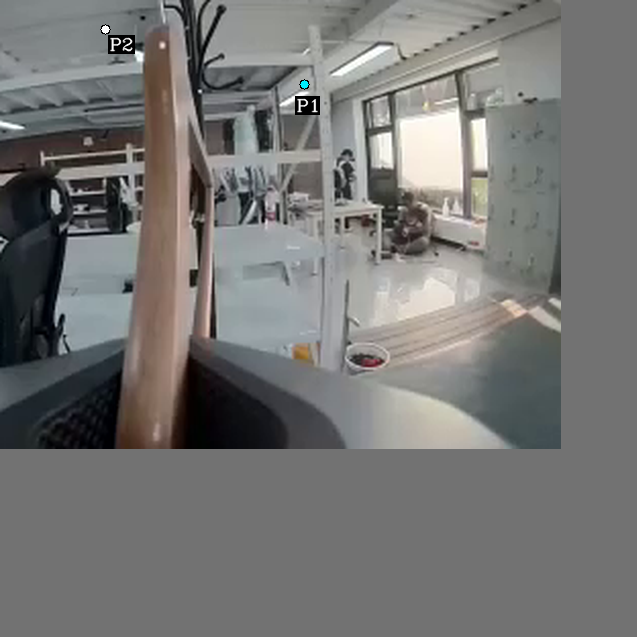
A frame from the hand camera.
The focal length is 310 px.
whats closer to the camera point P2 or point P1 Point P2.
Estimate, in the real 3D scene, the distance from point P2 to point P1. Approx. 2.81 m.
